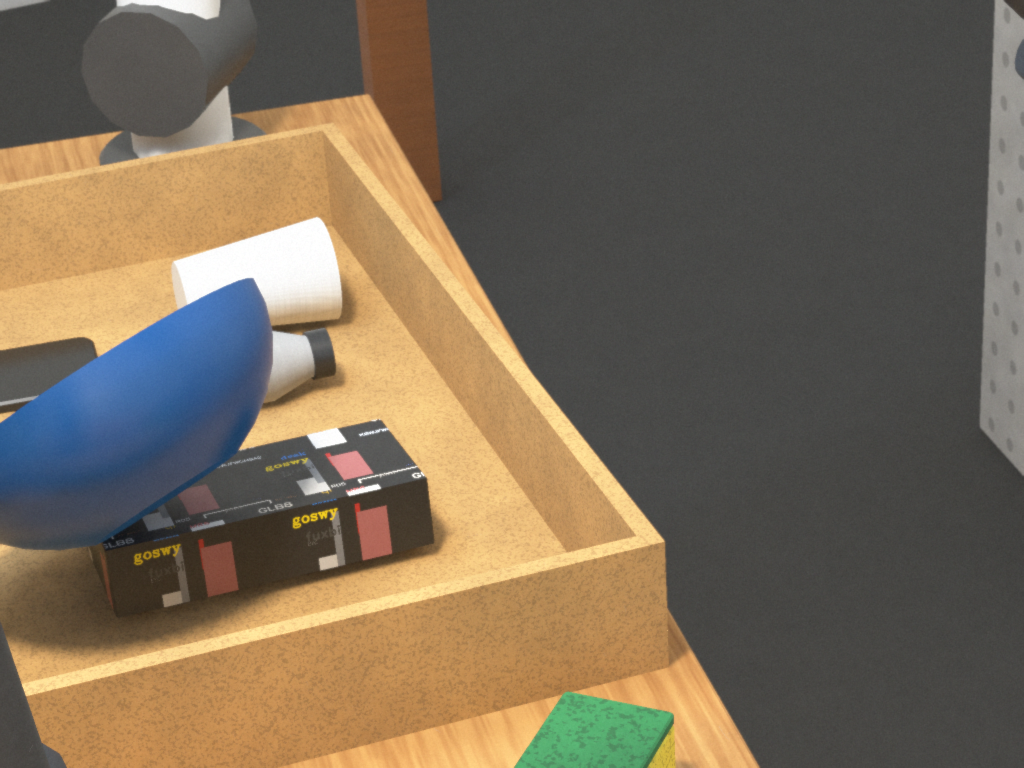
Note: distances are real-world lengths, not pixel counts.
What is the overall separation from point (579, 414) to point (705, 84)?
3.612ft

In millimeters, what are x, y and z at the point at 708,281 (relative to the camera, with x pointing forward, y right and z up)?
(3383, 269, 140)

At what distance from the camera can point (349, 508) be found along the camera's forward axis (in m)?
1.321

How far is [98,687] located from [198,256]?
18.99 inches

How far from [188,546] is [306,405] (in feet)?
0.751

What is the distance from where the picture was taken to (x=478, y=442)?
1458 mm

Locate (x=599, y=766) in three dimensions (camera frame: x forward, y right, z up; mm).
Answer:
(1121, 40, -173)

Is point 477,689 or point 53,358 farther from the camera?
point 53,358

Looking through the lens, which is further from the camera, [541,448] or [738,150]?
[738,150]

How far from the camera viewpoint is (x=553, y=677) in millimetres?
1229

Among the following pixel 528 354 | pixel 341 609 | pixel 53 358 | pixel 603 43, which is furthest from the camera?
pixel 603 43

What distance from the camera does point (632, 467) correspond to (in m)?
2.955

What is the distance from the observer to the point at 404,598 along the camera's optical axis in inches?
46.64

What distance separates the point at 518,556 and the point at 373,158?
579 mm

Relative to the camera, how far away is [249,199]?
1.711 metres

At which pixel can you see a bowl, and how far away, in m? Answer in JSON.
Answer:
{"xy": [136, 423], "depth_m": 1.184}

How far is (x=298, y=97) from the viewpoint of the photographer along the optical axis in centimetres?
407.2

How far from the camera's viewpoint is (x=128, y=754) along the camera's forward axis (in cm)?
116.4

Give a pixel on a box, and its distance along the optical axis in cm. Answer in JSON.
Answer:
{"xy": [271, 519], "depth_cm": 130.8}
